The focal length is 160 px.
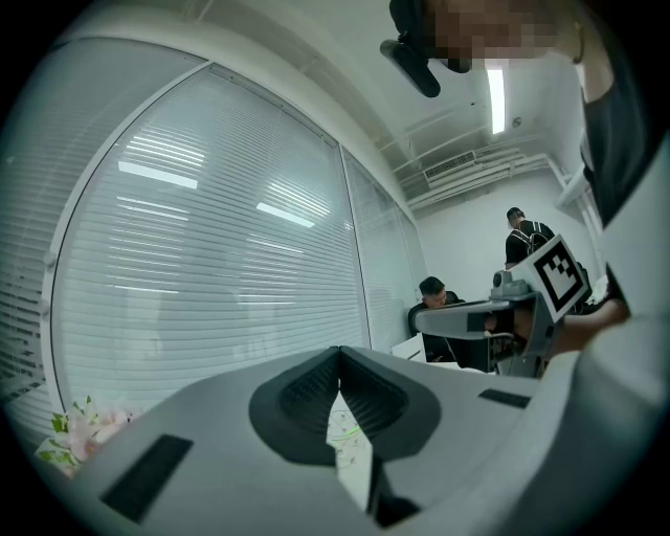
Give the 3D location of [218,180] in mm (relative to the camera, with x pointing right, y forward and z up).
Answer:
(-364, 387, 272)

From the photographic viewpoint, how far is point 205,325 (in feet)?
0.99

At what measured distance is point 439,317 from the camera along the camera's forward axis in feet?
0.45

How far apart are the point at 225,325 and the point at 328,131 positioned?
141.4 cm

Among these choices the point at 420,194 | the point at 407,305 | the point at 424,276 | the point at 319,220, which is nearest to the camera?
the point at 319,220

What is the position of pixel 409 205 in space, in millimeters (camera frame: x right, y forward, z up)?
(1291, 2511, 1091)

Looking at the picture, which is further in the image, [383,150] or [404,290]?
[383,150]

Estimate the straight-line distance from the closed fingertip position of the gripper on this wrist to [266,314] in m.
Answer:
0.39

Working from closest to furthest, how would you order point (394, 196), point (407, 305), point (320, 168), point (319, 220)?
point (319, 220) < point (320, 168) < point (407, 305) < point (394, 196)

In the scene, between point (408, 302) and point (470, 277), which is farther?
point (470, 277)

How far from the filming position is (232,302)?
0.37 metres

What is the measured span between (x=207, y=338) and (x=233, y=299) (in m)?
0.12

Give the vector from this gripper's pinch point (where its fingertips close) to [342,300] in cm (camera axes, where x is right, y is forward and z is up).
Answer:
(2.3, 59.4, -9.6)

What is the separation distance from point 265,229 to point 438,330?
0.53 m

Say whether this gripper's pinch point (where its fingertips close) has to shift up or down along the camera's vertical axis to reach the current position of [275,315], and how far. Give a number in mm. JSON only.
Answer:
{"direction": "down", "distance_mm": 92}

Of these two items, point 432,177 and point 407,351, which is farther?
point 432,177

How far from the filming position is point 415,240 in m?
2.26

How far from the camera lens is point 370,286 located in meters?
0.90

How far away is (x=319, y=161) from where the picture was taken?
0.85 m

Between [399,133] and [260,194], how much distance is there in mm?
2376

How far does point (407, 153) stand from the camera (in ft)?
6.64

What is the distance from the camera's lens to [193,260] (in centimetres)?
31.0

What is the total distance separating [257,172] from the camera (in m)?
0.50

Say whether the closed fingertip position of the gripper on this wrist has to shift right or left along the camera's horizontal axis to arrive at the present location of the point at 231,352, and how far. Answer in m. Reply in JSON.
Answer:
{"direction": "left", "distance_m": 0.271}

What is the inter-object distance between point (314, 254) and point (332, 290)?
16.9 cm

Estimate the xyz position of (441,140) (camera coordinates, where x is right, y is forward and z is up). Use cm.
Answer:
(168.3, 183.8, 203.9)

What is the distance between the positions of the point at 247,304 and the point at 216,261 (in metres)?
0.14
